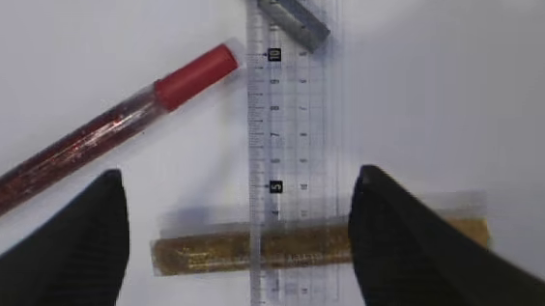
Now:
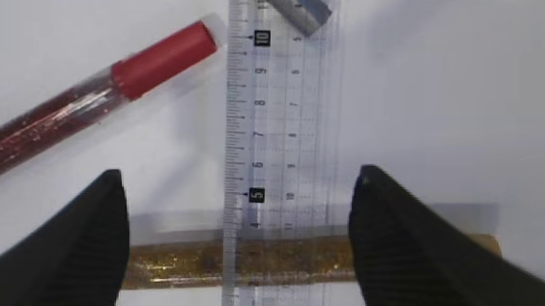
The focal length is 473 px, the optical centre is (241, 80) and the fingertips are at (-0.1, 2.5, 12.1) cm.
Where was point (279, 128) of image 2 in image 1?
[292, 128]
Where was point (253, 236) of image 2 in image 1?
[274, 223]
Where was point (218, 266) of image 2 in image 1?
[246, 251]
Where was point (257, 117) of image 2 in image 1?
[273, 120]
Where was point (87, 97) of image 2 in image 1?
[134, 110]
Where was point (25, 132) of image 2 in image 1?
[84, 141]
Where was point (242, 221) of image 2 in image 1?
[264, 209]
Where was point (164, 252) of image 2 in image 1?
[200, 240]
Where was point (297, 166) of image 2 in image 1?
[308, 161]
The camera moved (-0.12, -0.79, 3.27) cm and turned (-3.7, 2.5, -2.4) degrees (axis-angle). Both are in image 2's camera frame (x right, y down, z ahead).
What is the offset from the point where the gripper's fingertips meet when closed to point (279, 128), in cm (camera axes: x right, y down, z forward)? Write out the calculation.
Same point in image 1: (292, 128)
Lens distortion: small
Corrected for the turn = (292, 128) rotated by (3.7, -2.5, 2.4) degrees = (270, 99)
Shift in y = 99 - 128 = -29 px
Pixels from centre = 99 - 80 = 19 px
Depth = (focal length · move down - pixels from centre · move ahead) / shift = (473 · (-0.79) - 19 · 3.27) / (-29) = (-373.67 - 62.13) / (-29) = -435.8 / (-29) = 15.0 cm
Right of the camera = (x - centre x) · depth / focal length = (279 - 241) · 15.0 / 473 = 1.2 cm
Down from the camera = (y - centre y) · depth / focal length = (128 - 80) · 15.0 / 473 = 1.5 cm
From the fingertips = (right, down, depth) - fingertips = (1.2, 1.5, 15.0) - (-0.1, 2.5, 12.1) = (1.3, -1.0, 2.9) cm
Between the fingers? no
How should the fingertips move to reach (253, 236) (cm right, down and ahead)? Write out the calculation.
Same point in image 1: (274, 223)
Lens distortion: small
Corrected for the turn = (274, 223) rotated by (3.7, -2.5, 2.4) degrees = (248, 191)
Shift in y = 191 - 236 = -45 px
Pixels from centre = 191 - 80 = 111 px
Depth = (focal length · move down - pixels from centre · move ahead) / shift = (473 · (-0.79) - 111 · 3.27) / (-45) = (-373.67 - 362.97) / (-45) = -736.64 / (-45) = 16.4 cm
Right of the camera = (x - centre x) · depth / focal length = (253 - 241) · 16.4 / 473 = 0.4 cm
Down from the camera = (y - centre y) · depth / focal length = (236 - 80) · 16.4 / 473 = 5.4 cm
From the fingertips = (right, down, depth) - fingertips = (0.4, 5.4, 16.4) - (-0.1, 2.5, 12.1) = (0.5, 2.9, 4.3) cm
Between the fingers? no
